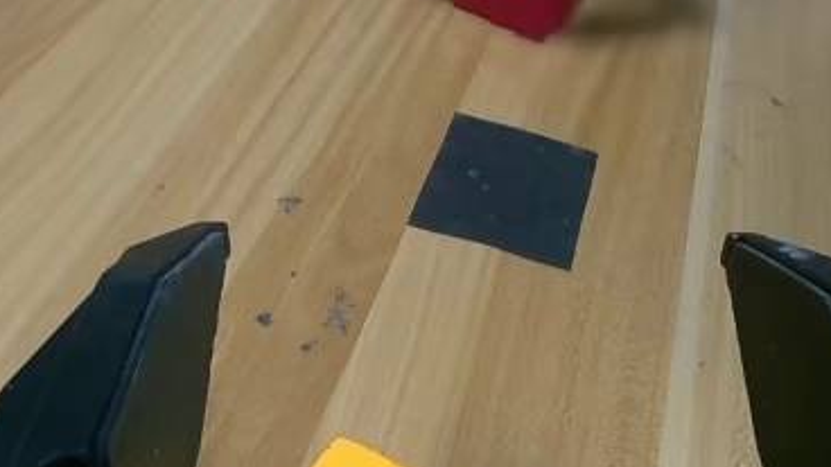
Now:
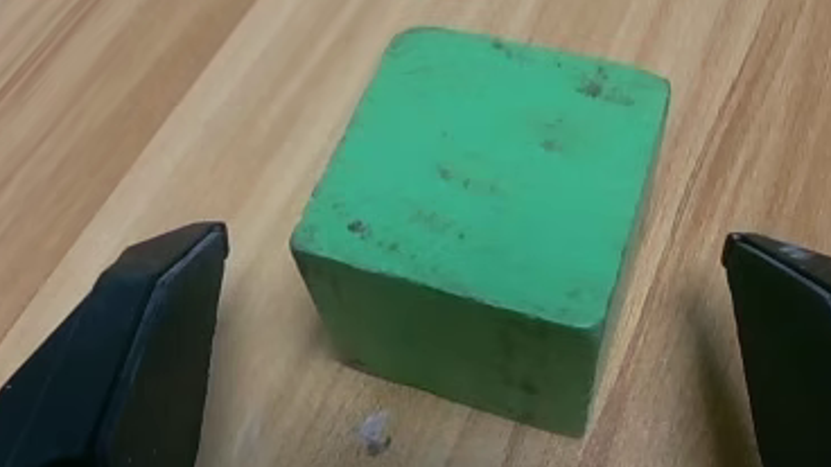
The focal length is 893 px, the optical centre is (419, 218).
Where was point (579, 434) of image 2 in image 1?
out of view
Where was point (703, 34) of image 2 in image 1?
hidden
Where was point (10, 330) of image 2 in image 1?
out of view
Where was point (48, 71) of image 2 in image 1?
out of view
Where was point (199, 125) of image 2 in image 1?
out of view
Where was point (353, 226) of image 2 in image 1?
out of view
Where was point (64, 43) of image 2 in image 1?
out of view
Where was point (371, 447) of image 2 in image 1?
out of view
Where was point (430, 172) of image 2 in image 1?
out of view
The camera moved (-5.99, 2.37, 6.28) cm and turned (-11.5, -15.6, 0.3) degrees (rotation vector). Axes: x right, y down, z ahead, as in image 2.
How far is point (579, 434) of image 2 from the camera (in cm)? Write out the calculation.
Same point in image 1: out of view, so can't triangulate
Estimated depth ≈ 12.8 cm
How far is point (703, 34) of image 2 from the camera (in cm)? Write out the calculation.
Same point in image 1: hidden, so can't triangulate
Estimated depth ≈ 17.0 cm
